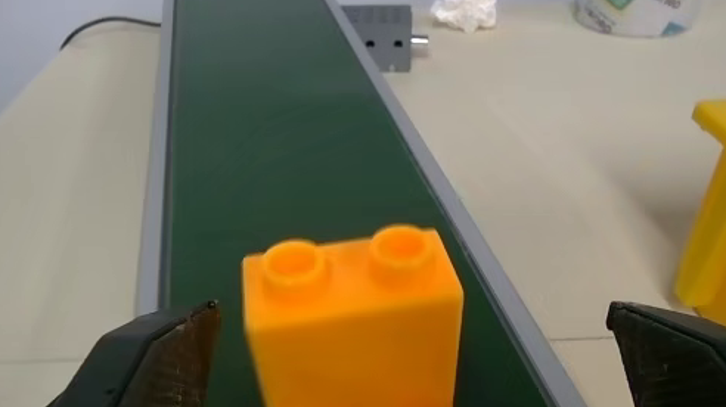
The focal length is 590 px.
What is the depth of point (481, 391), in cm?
12.1
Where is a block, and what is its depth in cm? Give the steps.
Position in the image: (356, 372)
Endpoints: (263, 397), (457, 364)
Size in the image = sqrt((457 - 263)**2 + (397 - 364)**2) = 197 px
Real size ~ 3.4 cm
Depth = focal length * real size / size in the image = 590 * 3.4 / 197 = 10.2 cm
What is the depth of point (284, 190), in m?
0.179
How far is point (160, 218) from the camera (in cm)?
17.2
